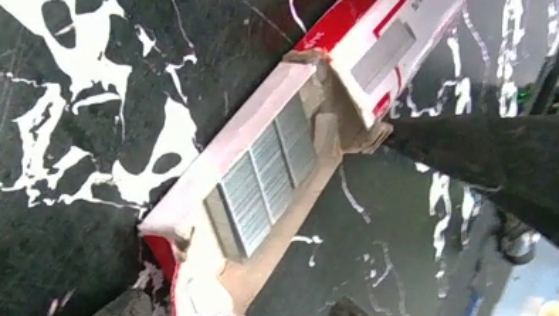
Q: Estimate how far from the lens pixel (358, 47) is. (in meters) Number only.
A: 0.177
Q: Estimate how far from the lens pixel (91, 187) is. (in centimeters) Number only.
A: 13.0
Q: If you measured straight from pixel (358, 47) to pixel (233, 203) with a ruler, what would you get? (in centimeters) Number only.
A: 5.7
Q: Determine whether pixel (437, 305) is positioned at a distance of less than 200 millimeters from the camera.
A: no
